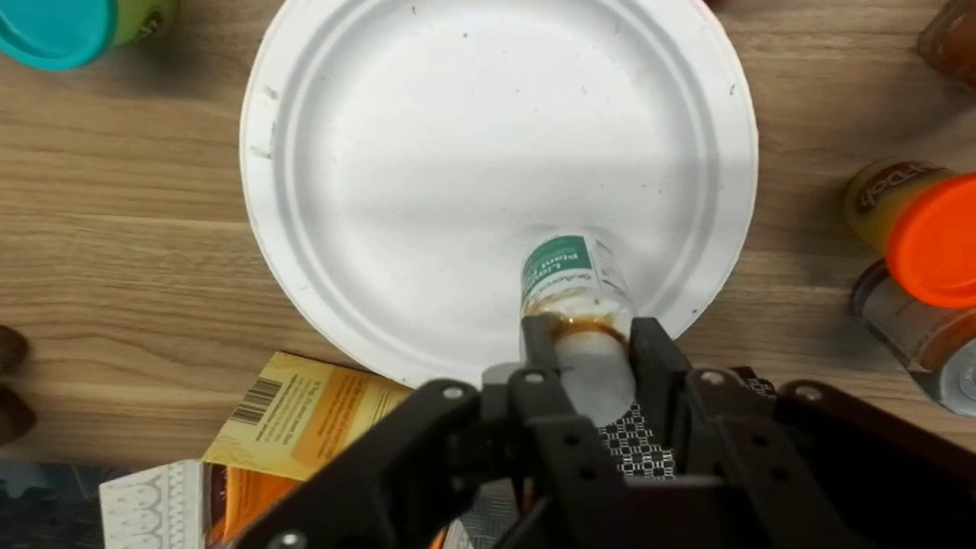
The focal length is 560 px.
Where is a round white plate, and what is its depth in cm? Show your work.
Location: (488, 123)
Endpoints: (244, 193), (756, 193)
Size in the image = 756 - 244 = 512 px
Real size ≈ 21.7 cm
Distance from the camera = focal length · real size / size in the image = 560 · 21.7 / 512 = 23.7 cm
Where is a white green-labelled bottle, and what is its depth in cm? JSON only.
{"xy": [577, 304], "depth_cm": 17.6}
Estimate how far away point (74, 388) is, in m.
0.328
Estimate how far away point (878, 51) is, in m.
0.224
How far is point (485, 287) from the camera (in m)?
0.279
